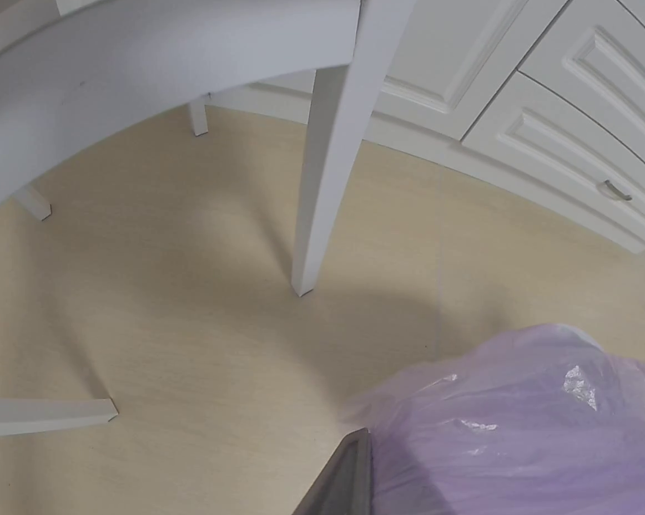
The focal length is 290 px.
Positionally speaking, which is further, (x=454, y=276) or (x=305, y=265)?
(x=454, y=276)

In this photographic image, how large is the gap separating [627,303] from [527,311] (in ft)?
1.505

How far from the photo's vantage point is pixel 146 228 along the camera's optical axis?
43.6 centimetres

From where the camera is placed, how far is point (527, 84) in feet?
1.159

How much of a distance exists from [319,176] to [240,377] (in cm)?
29.9

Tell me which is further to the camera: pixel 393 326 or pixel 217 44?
pixel 393 326

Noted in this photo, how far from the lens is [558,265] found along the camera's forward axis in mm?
529

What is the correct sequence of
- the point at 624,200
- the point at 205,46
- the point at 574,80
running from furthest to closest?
the point at 624,200, the point at 574,80, the point at 205,46

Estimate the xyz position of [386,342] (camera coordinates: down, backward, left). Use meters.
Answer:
(0.127, -0.410, -0.094)

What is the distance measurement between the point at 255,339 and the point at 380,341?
18.1 centimetres

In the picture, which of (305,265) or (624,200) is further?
(624,200)

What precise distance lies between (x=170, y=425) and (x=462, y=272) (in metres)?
0.524

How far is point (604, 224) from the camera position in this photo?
561 mm

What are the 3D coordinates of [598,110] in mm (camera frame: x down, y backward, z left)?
(-274, -328, -455)

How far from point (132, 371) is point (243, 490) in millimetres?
221

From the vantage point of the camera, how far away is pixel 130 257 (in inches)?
16.28

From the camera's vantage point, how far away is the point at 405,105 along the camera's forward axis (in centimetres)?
46.6

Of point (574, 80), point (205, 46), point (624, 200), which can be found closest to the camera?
point (205, 46)

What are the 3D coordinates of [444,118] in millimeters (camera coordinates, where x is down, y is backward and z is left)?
(-259, -468, -212)

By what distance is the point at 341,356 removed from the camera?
39.4 centimetres

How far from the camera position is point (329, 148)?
0.162 meters

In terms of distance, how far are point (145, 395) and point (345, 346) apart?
0.954 feet

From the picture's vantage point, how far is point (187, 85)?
8.3cm
